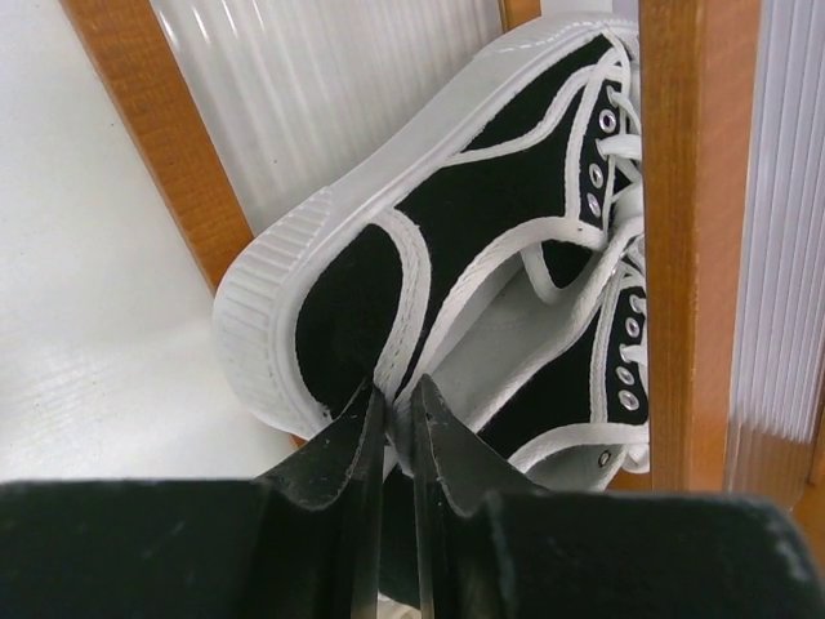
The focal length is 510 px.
The shoe at (x=511, y=174): how far in front of the fingers, along the direction the hand points? Tell me briefly.
0.051 meters along the approach axis.
For alignment with the shoe at (x=511, y=174), what lateral step should the arm take? Tell me briefly.
Roughly 0.034 meters to the right for the shoe at (x=511, y=174).
